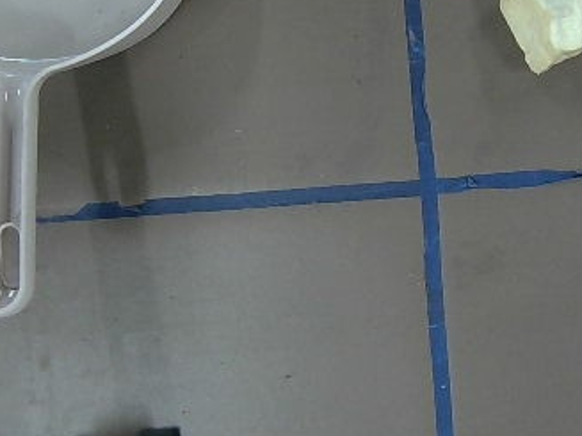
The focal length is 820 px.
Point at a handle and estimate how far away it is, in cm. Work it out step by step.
Location: (0, 278)
Edge pixels: (2, 316), (6, 77)
Apparent span = √((6 − 2)² + (316 − 77)²) = 239 px
True span ≈ 13.0 cm
Distance from the camera = focal length × true span / apparent span = 820 × 13.0 / 239 = 44.6 cm
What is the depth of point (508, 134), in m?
0.503
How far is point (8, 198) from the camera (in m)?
0.445
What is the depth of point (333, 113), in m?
0.506
